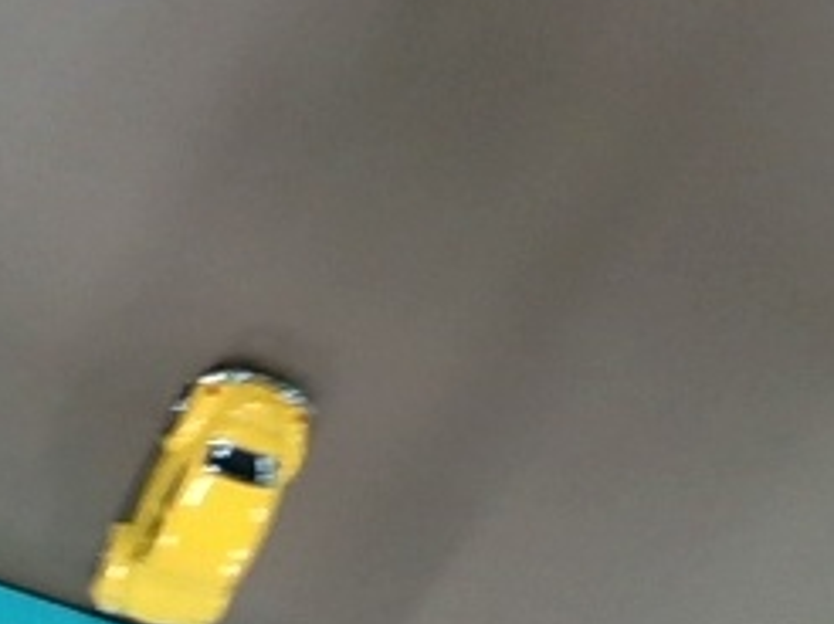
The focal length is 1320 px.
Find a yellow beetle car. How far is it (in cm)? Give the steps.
Pixel: (239, 439)
Opposite edges: (149, 472), (267, 532)
Span in the image = sqrt((267 - 149)^2 + (532 - 472)^2) = 132 px
Actual span: about 4.6 cm
Depth = focal length * actual span / span in the image = 1320 * 4.6 / 132 = 46.0 cm
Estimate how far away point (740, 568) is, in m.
0.547
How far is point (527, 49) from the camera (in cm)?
44.3
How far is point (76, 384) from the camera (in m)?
0.461
